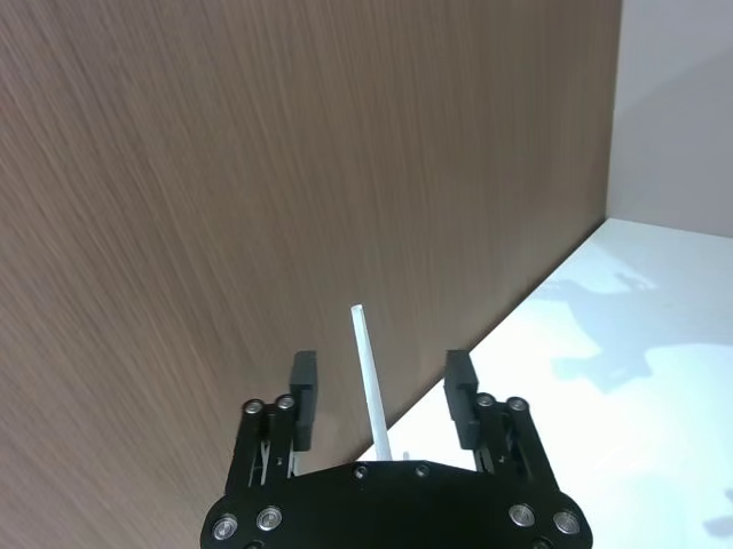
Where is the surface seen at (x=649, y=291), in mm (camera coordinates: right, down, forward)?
(328, 16, 516)

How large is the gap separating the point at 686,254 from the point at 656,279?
0.232 feet

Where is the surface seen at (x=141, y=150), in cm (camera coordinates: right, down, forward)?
(-10.9, -6.2, 21.8)

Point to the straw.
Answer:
(369, 379)

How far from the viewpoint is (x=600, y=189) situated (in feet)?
2.046

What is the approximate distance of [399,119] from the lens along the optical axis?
1.076ft

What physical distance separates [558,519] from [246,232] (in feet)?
0.705

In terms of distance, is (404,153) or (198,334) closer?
(198,334)

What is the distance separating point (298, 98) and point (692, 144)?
1.704ft

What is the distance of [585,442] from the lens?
37.1 cm

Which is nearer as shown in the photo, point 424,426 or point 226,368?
point 226,368

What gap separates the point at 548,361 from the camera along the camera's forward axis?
1.489ft

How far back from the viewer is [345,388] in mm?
371

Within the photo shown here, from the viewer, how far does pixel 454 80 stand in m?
0.356

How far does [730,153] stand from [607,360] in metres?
0.307

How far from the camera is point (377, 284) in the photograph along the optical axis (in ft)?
1.193

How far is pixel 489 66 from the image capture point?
0.381 m

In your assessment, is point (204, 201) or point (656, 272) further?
point (656, 272)
